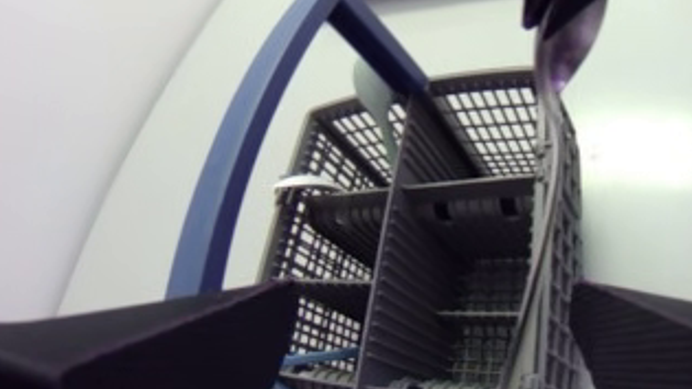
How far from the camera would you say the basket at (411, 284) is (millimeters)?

I'd say 245 mm.

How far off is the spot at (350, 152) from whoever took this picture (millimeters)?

The camera is 328 mm from the spot at (350, 152).

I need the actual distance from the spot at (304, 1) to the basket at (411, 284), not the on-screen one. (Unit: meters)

Straight line: 0.144 m.

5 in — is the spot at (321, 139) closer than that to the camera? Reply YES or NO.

NO

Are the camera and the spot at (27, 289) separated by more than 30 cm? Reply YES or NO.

YES

